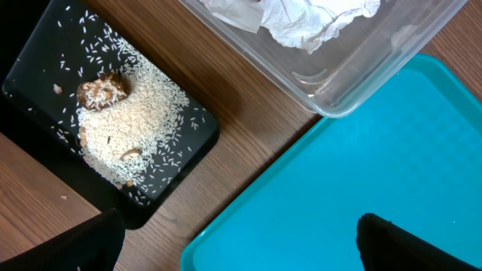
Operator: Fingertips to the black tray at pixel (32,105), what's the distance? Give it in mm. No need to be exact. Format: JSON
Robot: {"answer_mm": 363}
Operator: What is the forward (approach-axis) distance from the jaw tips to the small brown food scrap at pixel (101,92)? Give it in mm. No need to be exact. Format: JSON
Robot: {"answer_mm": 206}
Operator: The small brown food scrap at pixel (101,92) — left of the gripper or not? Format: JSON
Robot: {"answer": true}
